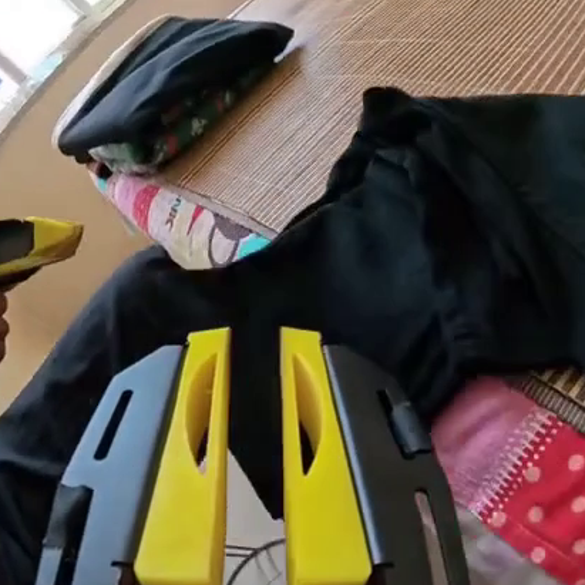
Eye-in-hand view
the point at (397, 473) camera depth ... 7.4 cm.
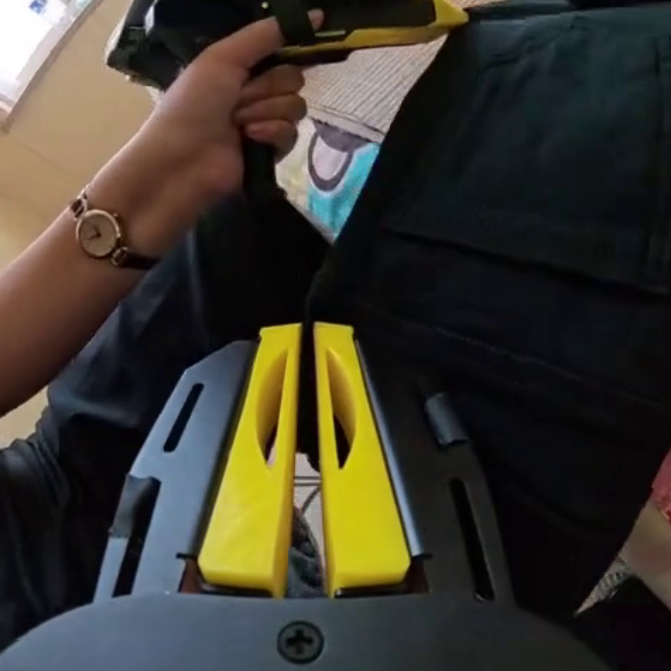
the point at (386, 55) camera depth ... 32.8 cm.
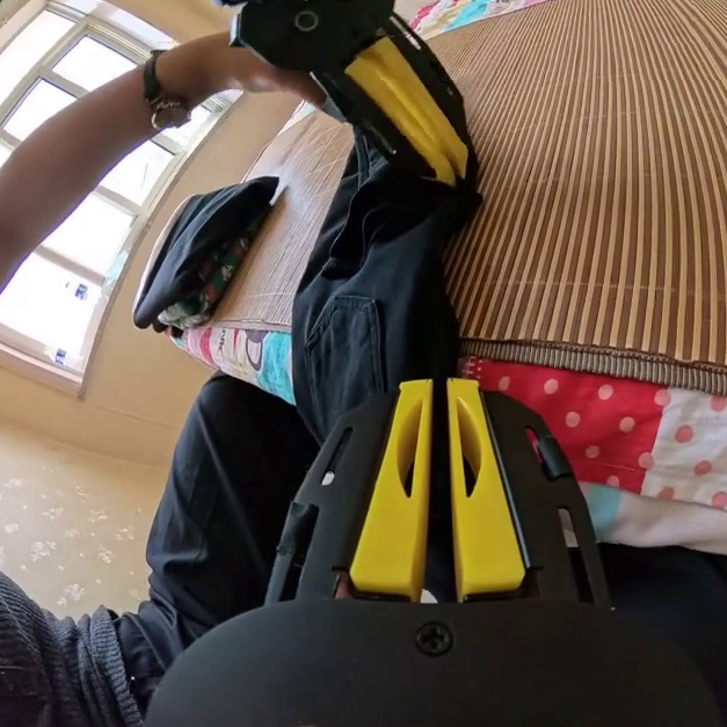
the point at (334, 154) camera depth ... 57.5 cm.
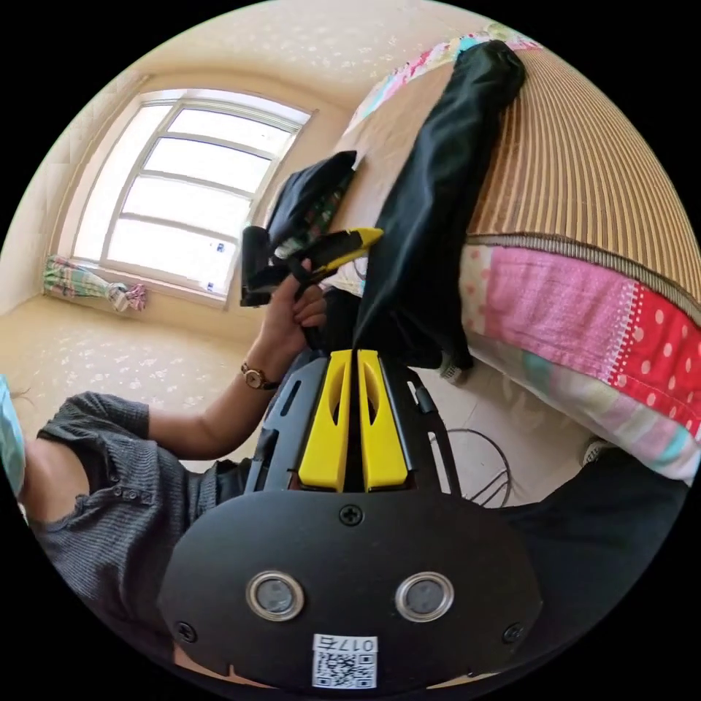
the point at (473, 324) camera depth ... 17.7 cm.
